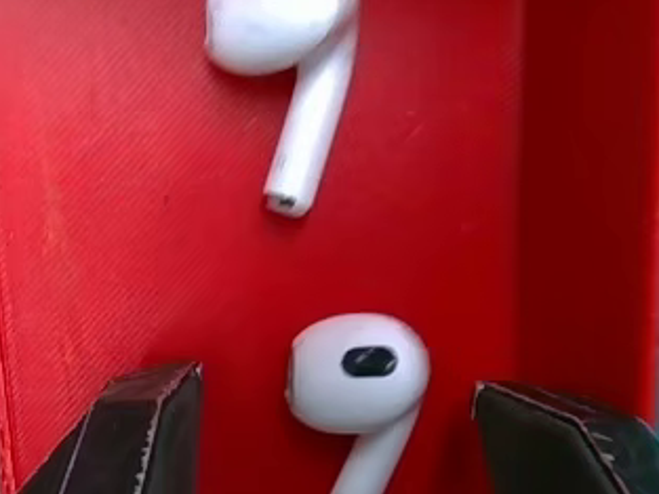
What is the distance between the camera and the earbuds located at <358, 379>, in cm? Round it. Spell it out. ten centimetres
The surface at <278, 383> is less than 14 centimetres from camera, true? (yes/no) yes
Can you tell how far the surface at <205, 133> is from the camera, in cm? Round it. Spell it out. ten centimetres
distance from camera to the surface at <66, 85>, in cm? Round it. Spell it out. ten centimetres
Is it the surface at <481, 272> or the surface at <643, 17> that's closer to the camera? the surface at <643, 17>
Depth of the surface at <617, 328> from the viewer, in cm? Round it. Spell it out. nine centimetres
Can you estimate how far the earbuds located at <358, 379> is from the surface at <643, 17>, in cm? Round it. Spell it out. five centimetres
